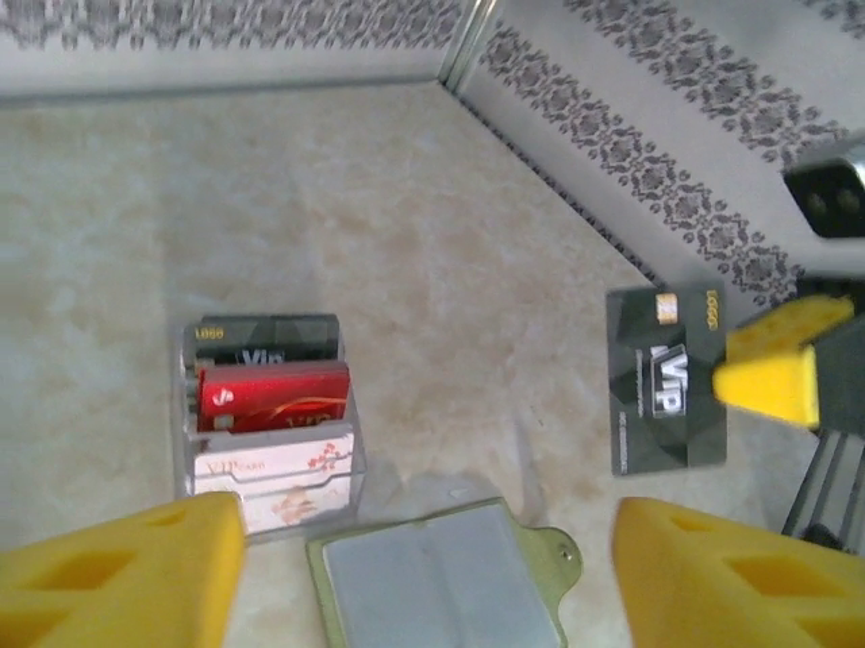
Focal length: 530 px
Of the two, the red credit card at (292, 394) and the dark grey VIP card at (665, 334), the one nearest the camera is the dark grey VIP card.
The longest side of the dark grey VIP card at (665, 334) is approximately 8.0 centimetres.
The breadth of the dark grey VIP card at (665, 334) is about 4.5 centimetres.
The camera's distance to the card holder at (295, 478) comes out to 31.6 centimetres.
